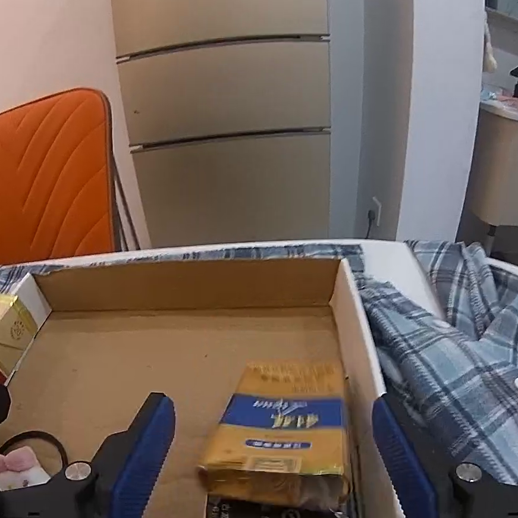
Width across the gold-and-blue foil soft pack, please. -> 5.7 centimetres
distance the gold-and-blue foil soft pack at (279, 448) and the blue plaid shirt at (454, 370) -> 10.4 centimetres
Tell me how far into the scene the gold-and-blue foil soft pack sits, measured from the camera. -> 13.9 centimetres
